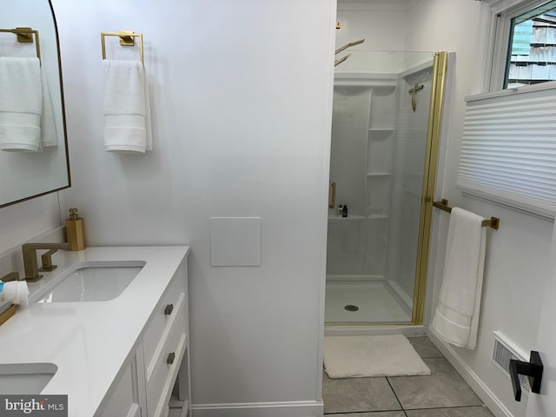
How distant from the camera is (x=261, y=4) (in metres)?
1.59

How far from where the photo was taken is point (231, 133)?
66.3 inches

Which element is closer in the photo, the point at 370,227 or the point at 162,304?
the point at 162,304

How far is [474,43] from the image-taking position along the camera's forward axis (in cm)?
219

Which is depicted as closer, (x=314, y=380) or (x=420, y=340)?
(x=314, y=380)

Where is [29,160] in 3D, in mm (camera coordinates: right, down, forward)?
(-877, -171, 1292)

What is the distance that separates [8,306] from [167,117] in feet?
3.15

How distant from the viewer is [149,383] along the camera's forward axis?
1109 mm

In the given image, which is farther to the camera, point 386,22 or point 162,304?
point 386,22

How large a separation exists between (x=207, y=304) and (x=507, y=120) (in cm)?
177

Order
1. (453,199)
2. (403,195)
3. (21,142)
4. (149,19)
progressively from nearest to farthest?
(21,142) < (149,19) < (453,199) < (403,195)

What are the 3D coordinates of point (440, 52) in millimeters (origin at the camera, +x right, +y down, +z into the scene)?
(1112, -1065, 2494)

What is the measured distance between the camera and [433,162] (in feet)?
8.54

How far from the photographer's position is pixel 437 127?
2.56m

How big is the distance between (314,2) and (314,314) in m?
1.47

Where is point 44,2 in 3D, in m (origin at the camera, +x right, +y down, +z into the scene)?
(-0.89, -0.78, 1.39)

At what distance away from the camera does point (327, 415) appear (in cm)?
199

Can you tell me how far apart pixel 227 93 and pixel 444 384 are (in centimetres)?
211

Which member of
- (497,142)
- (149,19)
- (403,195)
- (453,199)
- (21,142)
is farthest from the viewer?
(403,195)

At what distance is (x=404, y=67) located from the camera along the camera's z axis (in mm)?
2912

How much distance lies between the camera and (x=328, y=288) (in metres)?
3.37

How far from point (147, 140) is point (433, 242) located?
2.09 meters

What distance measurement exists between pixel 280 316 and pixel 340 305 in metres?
1.40
